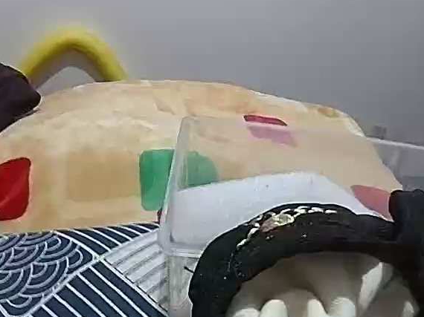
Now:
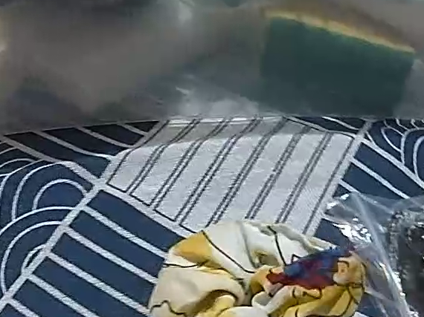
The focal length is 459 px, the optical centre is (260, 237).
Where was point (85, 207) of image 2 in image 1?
out of view
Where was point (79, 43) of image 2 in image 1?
hidden
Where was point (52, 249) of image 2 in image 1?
out of view
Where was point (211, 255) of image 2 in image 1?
out of view
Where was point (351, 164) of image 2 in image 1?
out of view
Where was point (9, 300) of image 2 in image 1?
out of view
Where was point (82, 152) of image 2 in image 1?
out of view
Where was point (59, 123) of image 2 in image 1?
out of view
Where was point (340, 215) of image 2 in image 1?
out of view
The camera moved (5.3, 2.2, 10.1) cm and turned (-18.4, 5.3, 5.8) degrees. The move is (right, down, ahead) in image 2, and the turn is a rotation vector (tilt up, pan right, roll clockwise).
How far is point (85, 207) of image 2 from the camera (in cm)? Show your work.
Same point in image 1: out of view, so can't triangulate
Estimated depth ~ 15.2 cm
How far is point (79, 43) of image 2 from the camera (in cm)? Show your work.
Same point in image 1: hidden, so can't triangulate
Estimated depth ~ 13.8 cm
